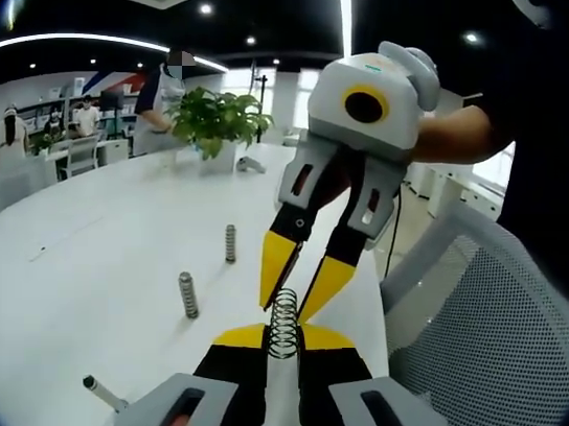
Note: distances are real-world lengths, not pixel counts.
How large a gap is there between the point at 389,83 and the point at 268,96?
16.976ft

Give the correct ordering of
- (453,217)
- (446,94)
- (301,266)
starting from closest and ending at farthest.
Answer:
(453,217)
(301,266)
(446,94)

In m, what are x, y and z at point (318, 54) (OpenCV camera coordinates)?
(0.693, -3.333, 3.734)

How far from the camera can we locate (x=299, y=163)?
0.155 metres

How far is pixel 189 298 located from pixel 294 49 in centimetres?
496.0

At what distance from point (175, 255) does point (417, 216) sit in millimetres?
3520

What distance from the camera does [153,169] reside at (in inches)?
31.63

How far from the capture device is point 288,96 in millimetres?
4649

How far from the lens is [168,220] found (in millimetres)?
406

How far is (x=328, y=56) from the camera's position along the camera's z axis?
3.661 meters

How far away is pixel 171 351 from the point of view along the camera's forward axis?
0.160 m

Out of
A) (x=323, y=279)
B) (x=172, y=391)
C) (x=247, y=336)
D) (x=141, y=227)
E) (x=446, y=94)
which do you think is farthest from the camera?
(x=446, y=94)

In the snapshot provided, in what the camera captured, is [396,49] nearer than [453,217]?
Yes

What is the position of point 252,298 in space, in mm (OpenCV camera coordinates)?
(-38, 101, 249)

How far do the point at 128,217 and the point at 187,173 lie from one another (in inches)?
15.85

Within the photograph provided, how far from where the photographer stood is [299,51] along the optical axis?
12.245 feet

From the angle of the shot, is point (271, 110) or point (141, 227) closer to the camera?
point (141, 227)

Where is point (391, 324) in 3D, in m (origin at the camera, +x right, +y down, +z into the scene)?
(0.152, 0.156, 0.257)

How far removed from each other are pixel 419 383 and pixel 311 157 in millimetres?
246

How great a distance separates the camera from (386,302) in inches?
11.26

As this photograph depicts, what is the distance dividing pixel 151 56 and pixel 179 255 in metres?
5.748

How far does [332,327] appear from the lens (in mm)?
216

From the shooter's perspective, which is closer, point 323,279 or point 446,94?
point 323,279
